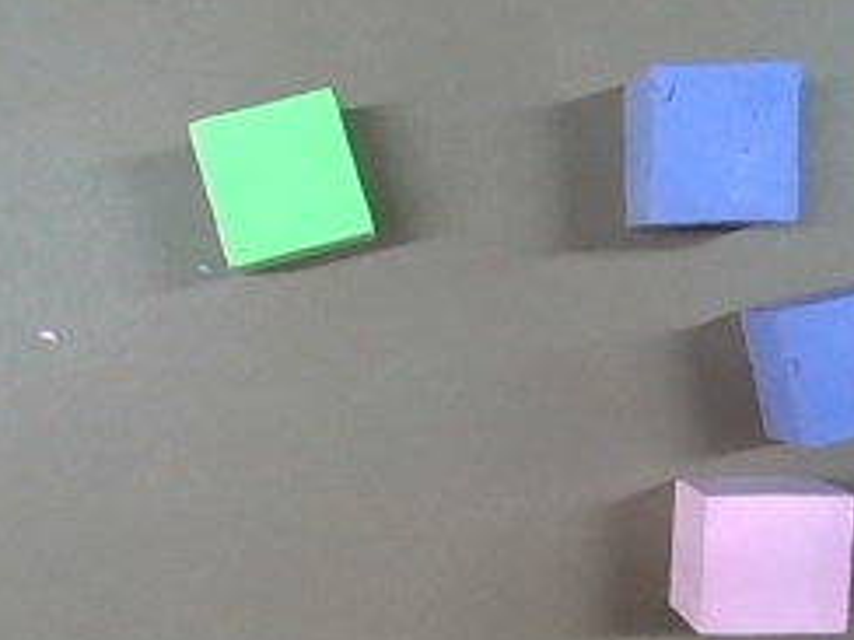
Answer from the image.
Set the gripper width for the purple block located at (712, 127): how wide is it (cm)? 6.7 cm wide.
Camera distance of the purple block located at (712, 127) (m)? Somewhere near 0.538 m.
